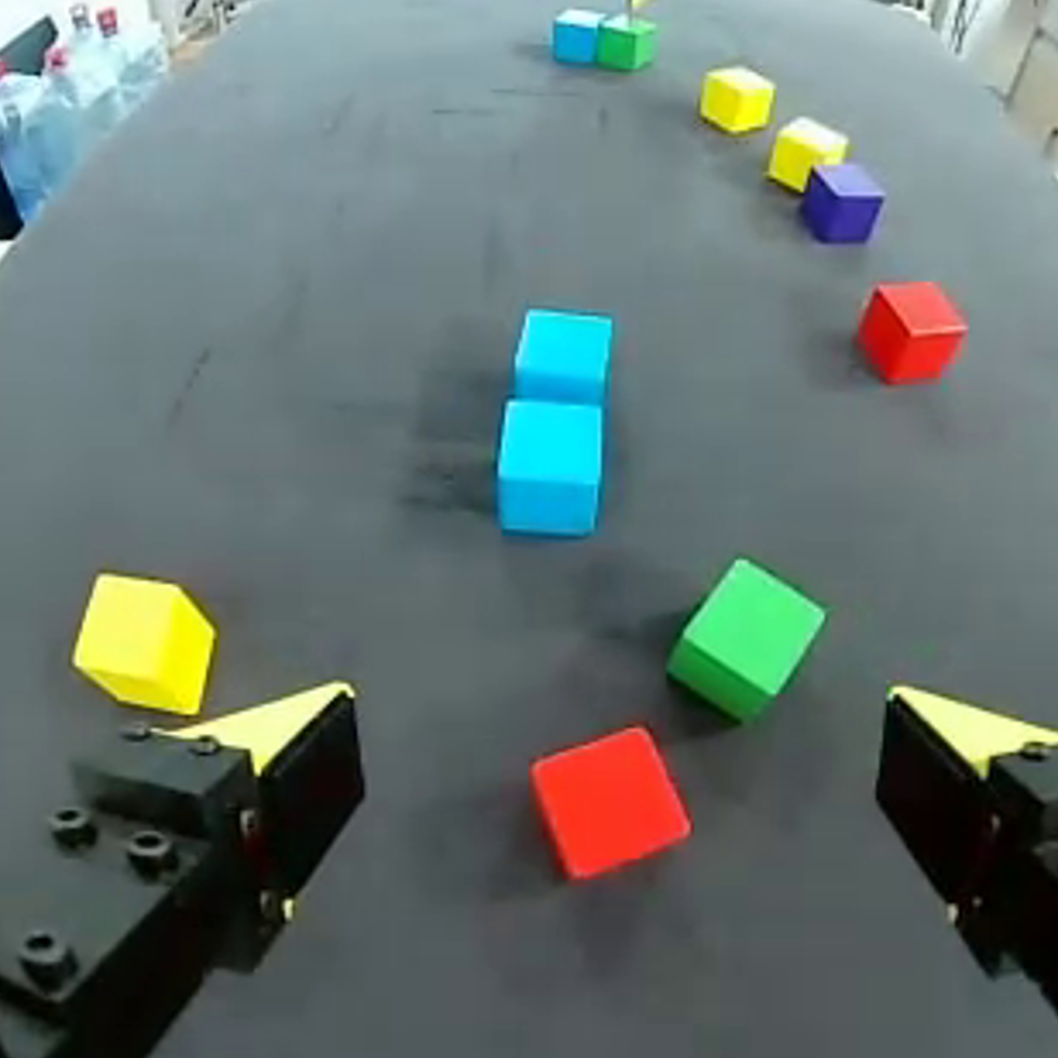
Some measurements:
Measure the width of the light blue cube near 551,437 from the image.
Probably around 2.9 centimeters.
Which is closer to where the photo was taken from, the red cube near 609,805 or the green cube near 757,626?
The red cube, I think.
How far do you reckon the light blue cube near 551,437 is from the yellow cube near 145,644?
~13.5 centimeters
